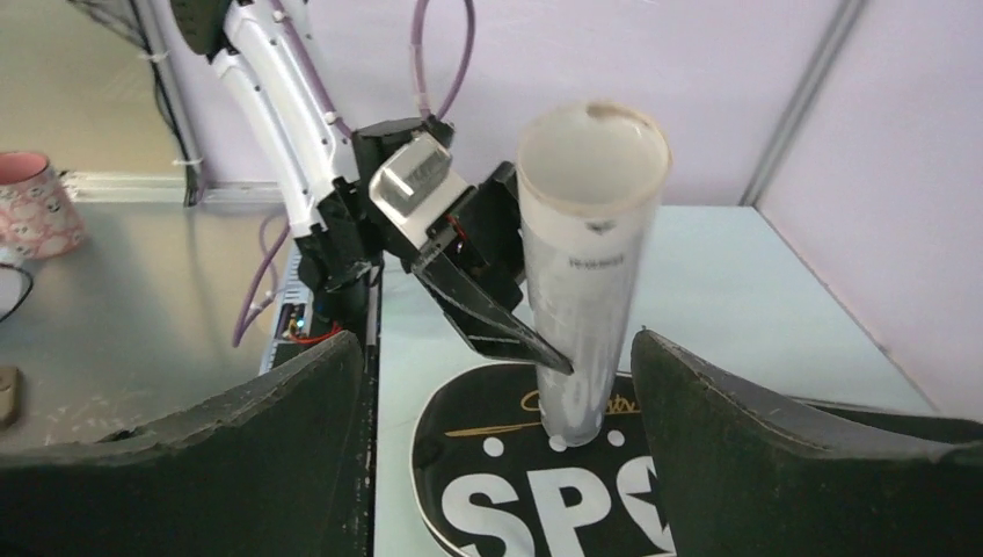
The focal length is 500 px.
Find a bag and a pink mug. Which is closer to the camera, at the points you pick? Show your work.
Bag: pixel (522, 489), depth ~ 48.9 cm
Pink mug: pixel (36, 203), depth ~ 62.8 cm
Depths: 48.9 < 62.8
Closer to the camera: bag
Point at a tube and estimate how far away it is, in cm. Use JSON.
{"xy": [589, 267], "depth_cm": 23.5}
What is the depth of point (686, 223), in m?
0.901
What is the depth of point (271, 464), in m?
0.090
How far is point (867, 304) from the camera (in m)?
0.756
